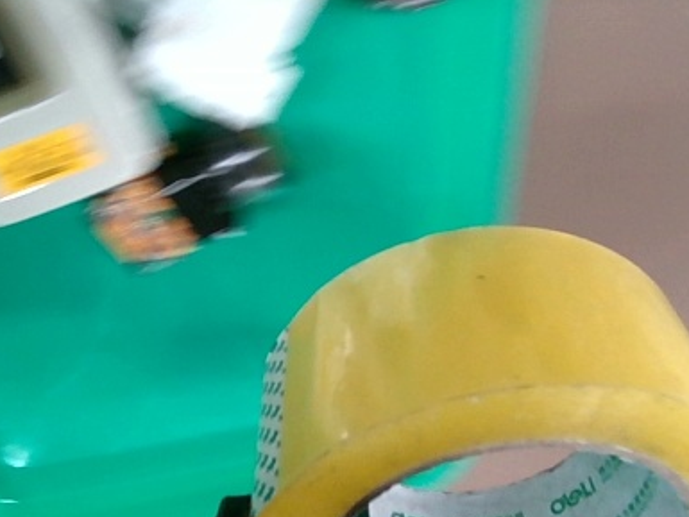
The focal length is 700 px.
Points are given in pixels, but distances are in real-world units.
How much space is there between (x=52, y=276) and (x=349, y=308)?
175 millimetres

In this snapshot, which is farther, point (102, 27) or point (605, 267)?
point (102, 27)

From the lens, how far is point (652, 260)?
0.354m

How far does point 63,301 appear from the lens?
285mm

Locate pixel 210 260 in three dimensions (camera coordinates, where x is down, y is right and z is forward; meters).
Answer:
(0.001, -0.056, 0.290)

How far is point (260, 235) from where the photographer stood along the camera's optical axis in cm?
28.9

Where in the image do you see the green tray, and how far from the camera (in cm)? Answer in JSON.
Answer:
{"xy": [31, 410], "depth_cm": 31.3}

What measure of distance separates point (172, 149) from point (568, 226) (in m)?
0.188

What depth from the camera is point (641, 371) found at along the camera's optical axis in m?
0.122

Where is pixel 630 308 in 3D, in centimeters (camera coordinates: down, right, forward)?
(1.0, 5.6, 13.6)

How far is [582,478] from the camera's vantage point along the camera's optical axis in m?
0.191

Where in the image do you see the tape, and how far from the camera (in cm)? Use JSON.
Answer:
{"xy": [512, 356], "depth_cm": 12.2}

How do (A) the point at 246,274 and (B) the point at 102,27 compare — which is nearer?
(B) the point at 102,27

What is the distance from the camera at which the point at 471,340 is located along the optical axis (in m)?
0.127

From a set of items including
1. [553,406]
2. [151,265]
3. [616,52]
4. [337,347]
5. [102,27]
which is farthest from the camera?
[616,52]

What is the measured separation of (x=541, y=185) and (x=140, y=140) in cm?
18.0

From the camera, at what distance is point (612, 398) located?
117 mm

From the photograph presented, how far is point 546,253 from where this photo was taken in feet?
0.471

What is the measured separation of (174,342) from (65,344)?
0.046m
